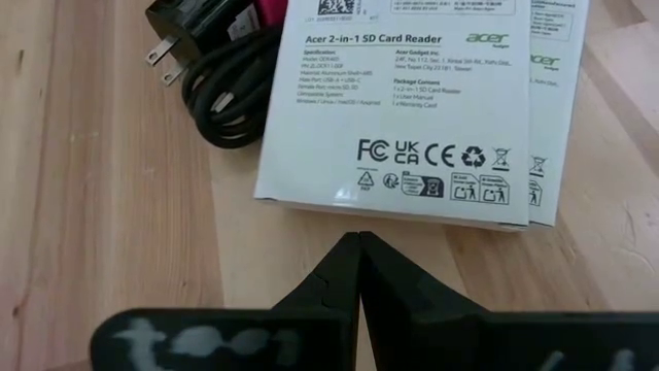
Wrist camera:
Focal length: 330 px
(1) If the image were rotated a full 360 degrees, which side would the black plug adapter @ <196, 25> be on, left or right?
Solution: left
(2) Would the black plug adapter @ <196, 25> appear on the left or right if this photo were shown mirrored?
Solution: right
